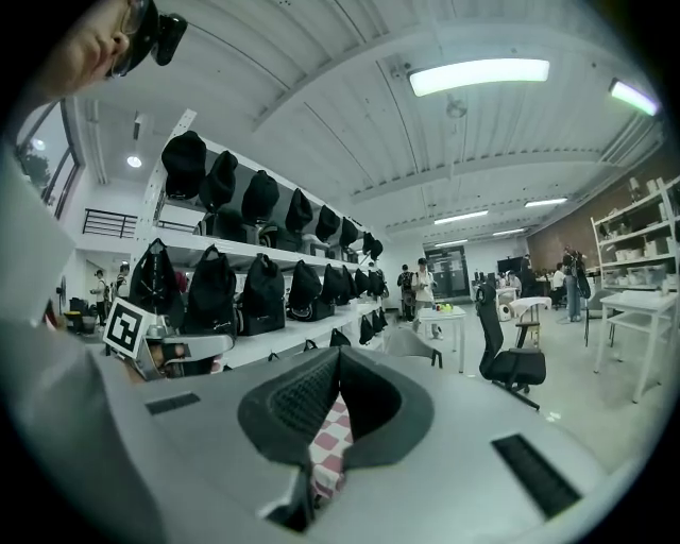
I want to know how far pixel (405, 193) is from the camera.
(A) 269 cm
(B) 391 cm
Answer: A
does pixel (395, 344) sit further than 97 cm away from the lens
(A) Yes
(B) No
Answer: A
Is pixel (454, 225) in front of pixel (344, 319), as seen from the camera?
(A) No
(B) Yes
Answer: A
Which one is closer up, pixel (269, 254) or pixel (329, 138)?
(A) pixel (269, 254)
(B) pixel (329, 138)
Answer: A
Say the depth of pixel (347, 141).
(A) 80 cm
(B) 605 cm
(C) 309 cm
(D) 158 cm
Answer: D
